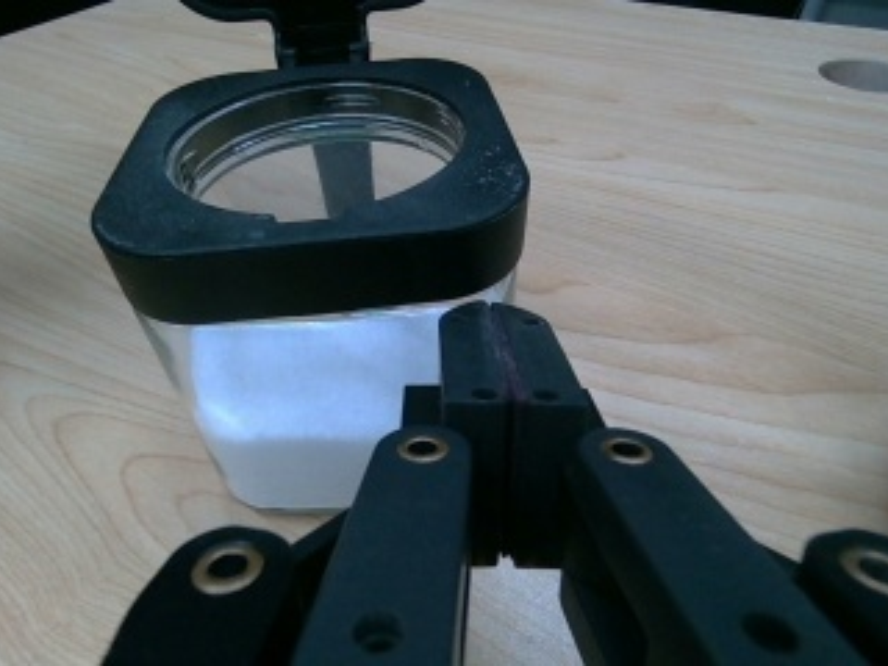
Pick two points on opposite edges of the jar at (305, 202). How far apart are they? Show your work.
Actual size ≈ 8.4 cm
Edge pixels: (170, 373), (420, 58)
Size in pixels = √((420 − 170)² + (373 − 58)²) = 402 px
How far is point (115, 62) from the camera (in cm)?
39.4
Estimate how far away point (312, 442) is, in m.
0.11
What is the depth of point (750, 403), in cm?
16.7
